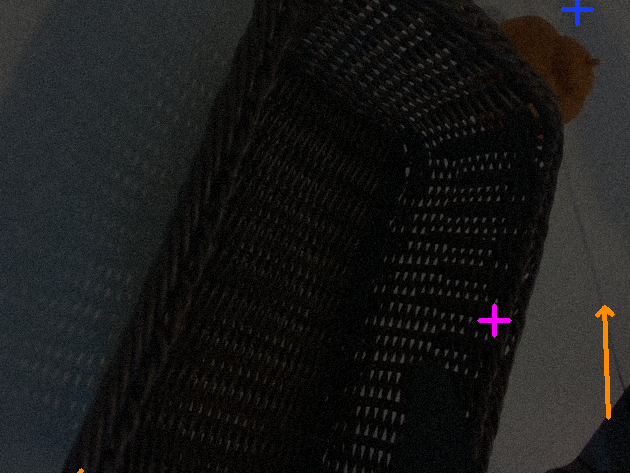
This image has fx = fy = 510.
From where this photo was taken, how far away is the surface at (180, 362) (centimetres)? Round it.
Its depth is about 27 cm.
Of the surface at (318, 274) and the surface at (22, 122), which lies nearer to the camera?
That's the surface at (22, 122).
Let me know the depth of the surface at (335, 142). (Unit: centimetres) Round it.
I'd say 33 cm.
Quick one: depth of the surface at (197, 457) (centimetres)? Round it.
28 cm from the camera.
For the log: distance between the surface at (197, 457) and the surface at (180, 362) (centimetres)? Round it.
It comes to 5 cm.
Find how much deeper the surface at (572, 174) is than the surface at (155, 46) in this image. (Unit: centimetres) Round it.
Roughly 24 cm.
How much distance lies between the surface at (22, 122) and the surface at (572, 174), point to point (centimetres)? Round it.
Close to 48 cm.
